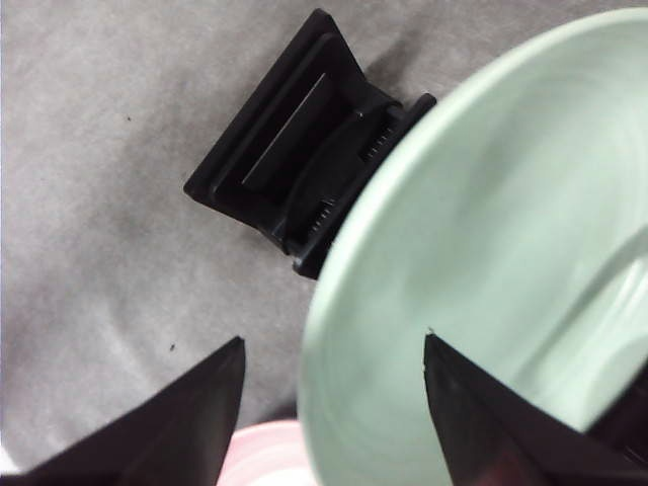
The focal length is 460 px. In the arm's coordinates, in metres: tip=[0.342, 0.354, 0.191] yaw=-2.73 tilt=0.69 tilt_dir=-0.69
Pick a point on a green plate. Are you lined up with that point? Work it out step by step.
Green plate: pixel (496, 235)
Spot straight below the gripper: (338, 351)
Error right in the image ~ 0.042 m
Error up in the image ~ 0.045 m
Image right, in the arm's axes = (cos(yaw), sin(yaw)) = (cos(-2.73), sin(-2.73)) = (-0.916, -0.400)
Image up, in the arm's axes = (-sin(yaw), cos(yaw)) = (0.400, -0.916)
Move = error right * image right + error up * image up = 0.042 * (-0.916, -0.400) + 0.045 * (0.400, -0.916) = (-0.020, -0.058) m
New position = tip + move = (0.342, 0.354) + (-0.020, -0.058) = (0.322, 0.296) m
Length of the move = sqrt((-0.020)**2 + (-0.058)**2) = 0.061 m
Lined up (within 0.02 m)? 0.061 >= 0.02, so no
